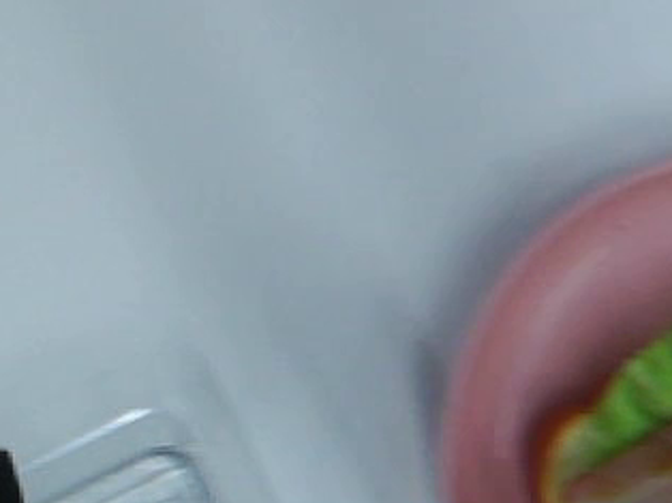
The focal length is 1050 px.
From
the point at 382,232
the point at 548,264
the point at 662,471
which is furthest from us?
the point at 382,232

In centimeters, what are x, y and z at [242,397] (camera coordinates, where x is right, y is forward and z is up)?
(-2.9, 33.7, -4.6)

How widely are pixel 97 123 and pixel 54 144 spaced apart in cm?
1.5

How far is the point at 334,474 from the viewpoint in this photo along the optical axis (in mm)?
334

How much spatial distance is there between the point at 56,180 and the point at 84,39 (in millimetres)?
47

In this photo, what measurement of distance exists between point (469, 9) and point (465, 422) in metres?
0.14

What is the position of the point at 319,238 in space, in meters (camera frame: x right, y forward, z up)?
(-0.005, 0.342, 0.004)

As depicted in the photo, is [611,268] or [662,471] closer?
[662,471]

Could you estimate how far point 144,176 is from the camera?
0.35 metres

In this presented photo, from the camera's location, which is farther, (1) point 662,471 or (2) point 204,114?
(2) point 204,114

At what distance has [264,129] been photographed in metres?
0.35

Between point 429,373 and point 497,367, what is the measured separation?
0.02m

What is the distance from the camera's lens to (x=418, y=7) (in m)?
0.35

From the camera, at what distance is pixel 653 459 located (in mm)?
298

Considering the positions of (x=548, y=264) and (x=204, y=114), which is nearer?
(x=548, y=264)

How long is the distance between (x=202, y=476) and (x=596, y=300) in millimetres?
135

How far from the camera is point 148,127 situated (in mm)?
348

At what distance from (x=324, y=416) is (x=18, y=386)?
95 mm

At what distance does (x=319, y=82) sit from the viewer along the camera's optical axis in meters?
0.35

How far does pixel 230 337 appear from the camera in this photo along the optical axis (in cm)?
34.0

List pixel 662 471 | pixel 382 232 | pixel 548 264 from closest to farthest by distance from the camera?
pixel 662 471
pixel 548 264
pixel 382 232

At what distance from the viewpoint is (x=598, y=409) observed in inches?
11.96

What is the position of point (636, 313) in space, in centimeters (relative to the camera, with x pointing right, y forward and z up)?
(9.5, 32.9, -2.0)
